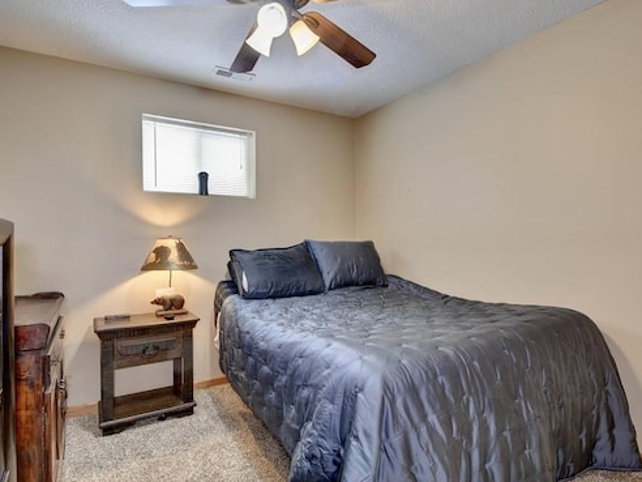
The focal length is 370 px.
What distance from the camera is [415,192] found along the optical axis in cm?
327

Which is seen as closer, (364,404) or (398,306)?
(364,404)

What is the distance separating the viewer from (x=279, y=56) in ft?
8.55

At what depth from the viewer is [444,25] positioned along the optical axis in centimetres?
228

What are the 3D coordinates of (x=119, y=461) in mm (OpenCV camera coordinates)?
(-1083, 1182, 1988)

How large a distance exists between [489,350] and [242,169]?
255 centimetres

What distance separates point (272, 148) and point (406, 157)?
122 cm

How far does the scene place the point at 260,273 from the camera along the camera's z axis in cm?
268

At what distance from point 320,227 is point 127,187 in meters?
1.74

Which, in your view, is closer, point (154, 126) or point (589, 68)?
point (589, 68)

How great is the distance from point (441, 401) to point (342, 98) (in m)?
2.80

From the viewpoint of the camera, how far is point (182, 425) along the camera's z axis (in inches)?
93.4

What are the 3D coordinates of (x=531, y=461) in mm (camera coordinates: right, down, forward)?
(801, 841, 1438)

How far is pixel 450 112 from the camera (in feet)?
9.68

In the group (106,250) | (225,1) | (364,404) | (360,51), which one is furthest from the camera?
(106,250)

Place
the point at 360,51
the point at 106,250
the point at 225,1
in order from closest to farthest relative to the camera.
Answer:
1. the point at 225,1
2. the point at 360,51
3. the point at 106,250

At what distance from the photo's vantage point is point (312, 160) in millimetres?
3671

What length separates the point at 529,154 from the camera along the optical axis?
2459mm

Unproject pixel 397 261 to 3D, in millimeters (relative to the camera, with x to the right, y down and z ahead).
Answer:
(702, 193, 3466)

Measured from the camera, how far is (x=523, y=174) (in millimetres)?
2487

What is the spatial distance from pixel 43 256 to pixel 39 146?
2.43 ft

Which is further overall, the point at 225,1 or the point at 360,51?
the point at 360,51

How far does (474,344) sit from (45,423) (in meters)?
1.55
